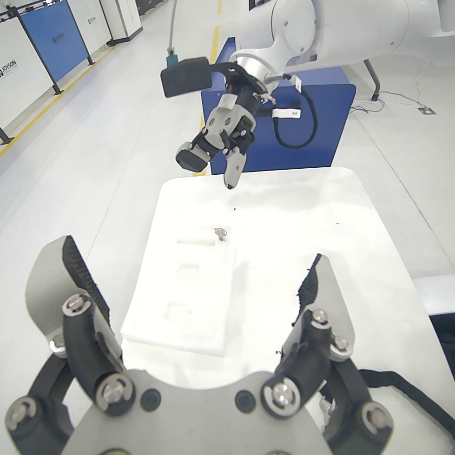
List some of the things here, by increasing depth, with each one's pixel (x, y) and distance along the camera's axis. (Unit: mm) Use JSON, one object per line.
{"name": "small metal part", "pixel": [283, 400], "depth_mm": 57}
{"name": "small metal part", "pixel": [150, 399], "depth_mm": 58}
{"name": "small metal part", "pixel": [245, 401], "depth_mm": 59}
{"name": "small metal part", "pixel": [115, 387], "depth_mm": 59}
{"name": "small metal part", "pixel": [375, 417], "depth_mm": 60}
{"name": "small metal part", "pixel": [23, 407], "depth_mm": 63}
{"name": "small metal part", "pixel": [56, 345], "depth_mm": 81}
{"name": "small metal part", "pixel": [76, 304], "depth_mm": 85}
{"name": "small metal part", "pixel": [319, 315], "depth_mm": 87}
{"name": "white foam tray", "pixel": [180, 301], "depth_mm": 452}
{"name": "blue partition panel", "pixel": [332, 95], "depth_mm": 551}
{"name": "blue partition panel", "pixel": [53, 29], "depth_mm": 3207}

